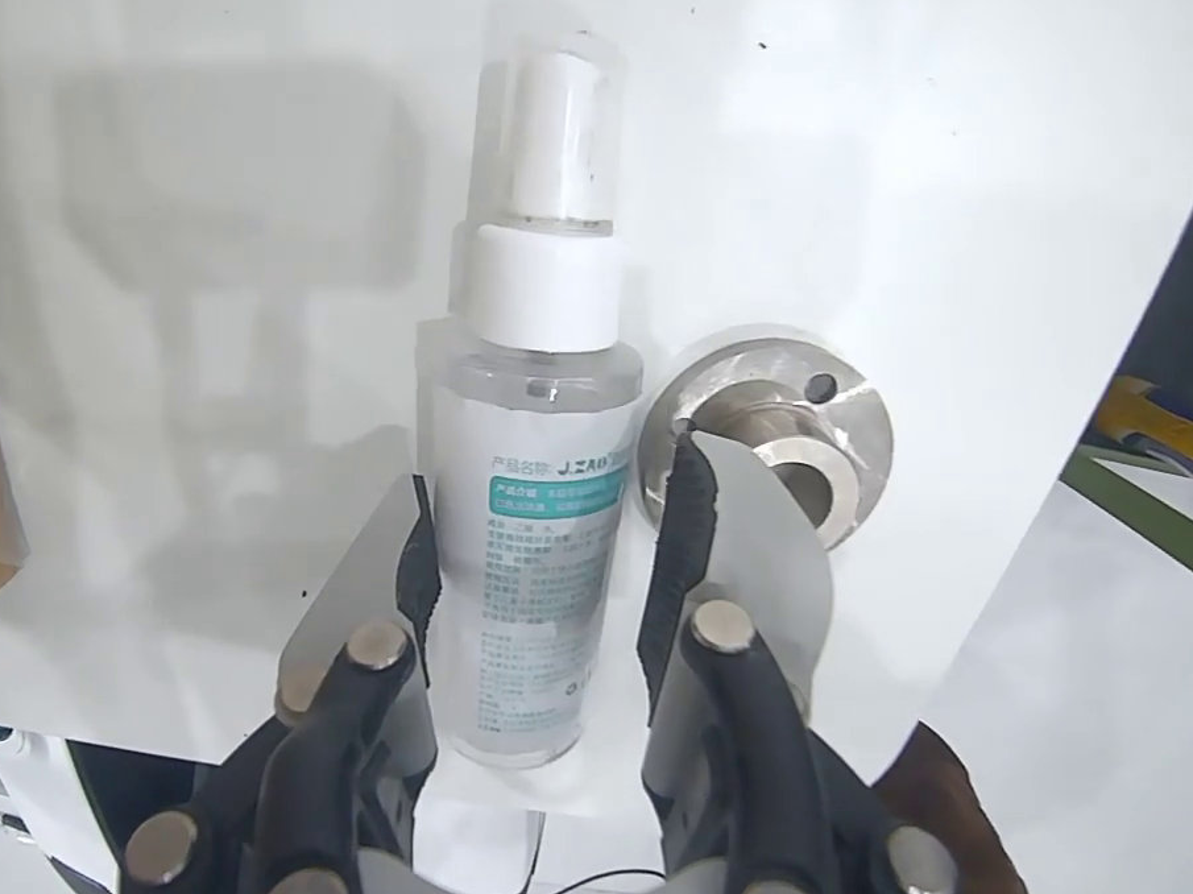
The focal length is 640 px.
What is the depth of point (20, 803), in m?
0.661
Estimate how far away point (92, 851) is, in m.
0.708
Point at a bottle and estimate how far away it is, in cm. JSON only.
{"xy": [537, 387], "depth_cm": 10.9}
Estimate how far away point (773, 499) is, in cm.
10.5
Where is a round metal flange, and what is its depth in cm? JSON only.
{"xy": [783, 397], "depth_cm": 13.6}
